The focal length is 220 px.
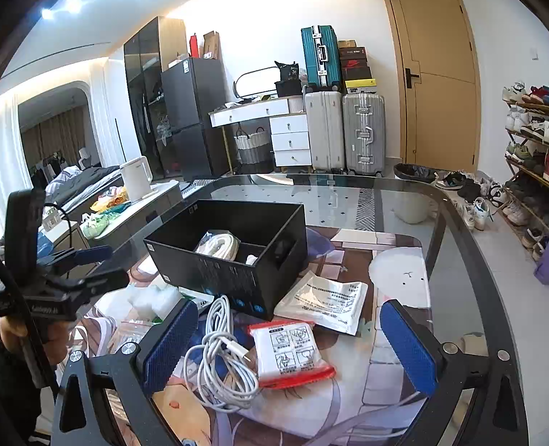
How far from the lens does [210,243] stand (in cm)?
30.5

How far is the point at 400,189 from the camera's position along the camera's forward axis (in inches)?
18.68

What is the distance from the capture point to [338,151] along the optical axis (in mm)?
1762

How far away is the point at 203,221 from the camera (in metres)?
0.345

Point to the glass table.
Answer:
(455, 278)

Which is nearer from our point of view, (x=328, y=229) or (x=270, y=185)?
(x=328, y=229)

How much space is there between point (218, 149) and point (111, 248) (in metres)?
2.262

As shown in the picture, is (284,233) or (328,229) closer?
(284,233)

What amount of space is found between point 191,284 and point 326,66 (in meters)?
1.892

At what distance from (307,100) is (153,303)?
6.053 ft

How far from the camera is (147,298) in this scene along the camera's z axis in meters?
0.213

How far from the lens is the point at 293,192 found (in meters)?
0.531

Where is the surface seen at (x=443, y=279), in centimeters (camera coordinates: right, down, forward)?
(20.4, 6.6, 20.4)

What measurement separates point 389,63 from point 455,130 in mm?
951

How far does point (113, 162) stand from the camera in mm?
2765

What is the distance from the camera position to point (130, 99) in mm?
2192

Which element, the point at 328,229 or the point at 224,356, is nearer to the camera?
the point at 224,356

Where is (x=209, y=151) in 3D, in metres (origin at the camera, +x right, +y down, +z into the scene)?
(-0.699, -0.762, 2.194)
